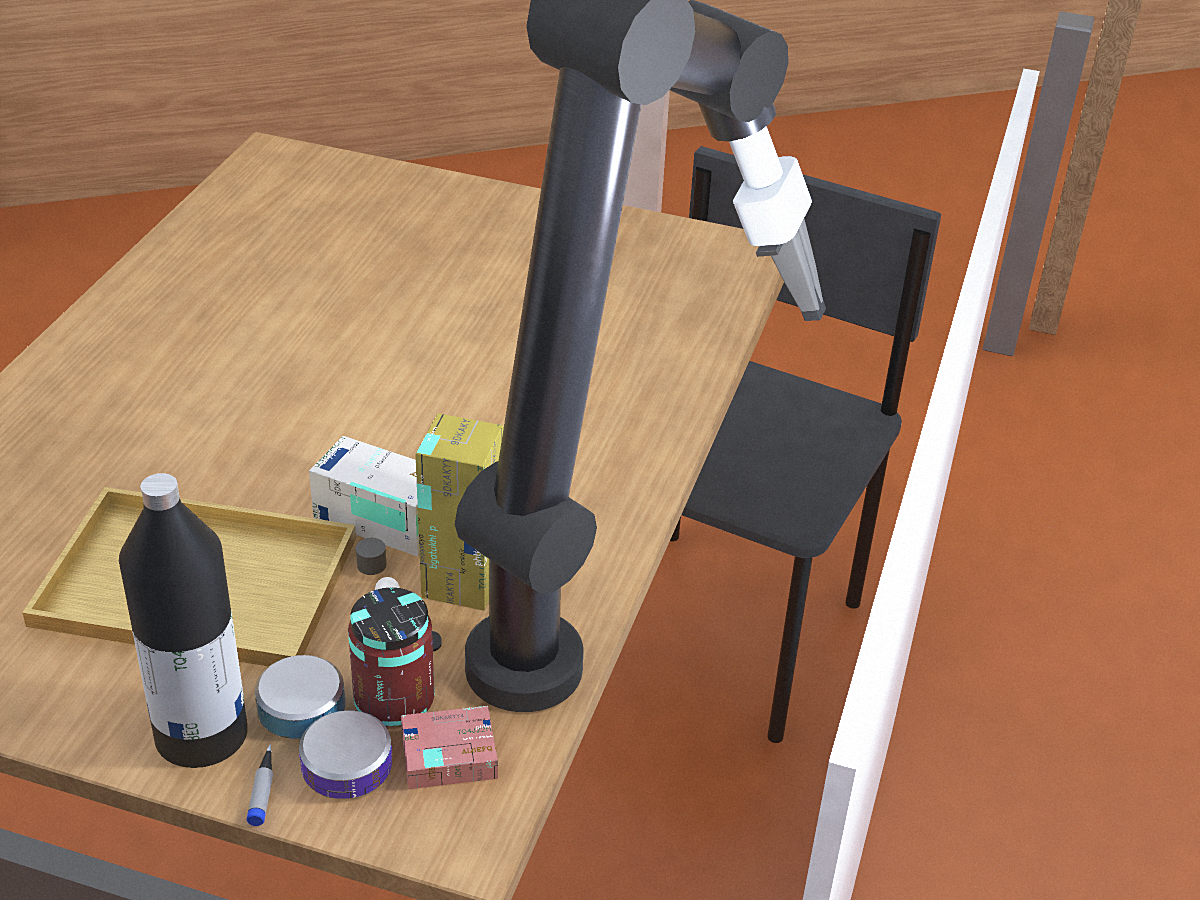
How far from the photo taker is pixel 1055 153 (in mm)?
3432

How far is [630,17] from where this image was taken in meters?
1.23

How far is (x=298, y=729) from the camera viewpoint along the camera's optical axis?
155.7 cm

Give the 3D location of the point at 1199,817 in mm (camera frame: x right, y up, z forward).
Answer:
(1001, -614, 2733)

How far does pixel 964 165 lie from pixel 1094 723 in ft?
6.61

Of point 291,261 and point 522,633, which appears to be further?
point 291,261

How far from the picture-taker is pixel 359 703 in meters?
1.58

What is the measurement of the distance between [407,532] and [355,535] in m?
0.07

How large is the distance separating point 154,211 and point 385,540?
2.59 metres

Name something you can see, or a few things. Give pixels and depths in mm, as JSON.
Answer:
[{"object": "marker", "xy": [261, 791], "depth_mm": 1501}]

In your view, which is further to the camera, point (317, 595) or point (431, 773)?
point (317, 595)

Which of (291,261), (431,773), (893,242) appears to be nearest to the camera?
(431,773)

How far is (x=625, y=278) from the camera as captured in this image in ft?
7.30

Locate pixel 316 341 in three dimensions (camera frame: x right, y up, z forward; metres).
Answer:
(-0.361, 0.138, 2.084)

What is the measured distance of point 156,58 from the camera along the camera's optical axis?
156.85 inches

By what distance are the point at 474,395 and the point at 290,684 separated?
0.54 metres

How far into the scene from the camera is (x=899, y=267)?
264.5 centimetres

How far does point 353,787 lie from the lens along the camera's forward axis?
150.4 centimetres
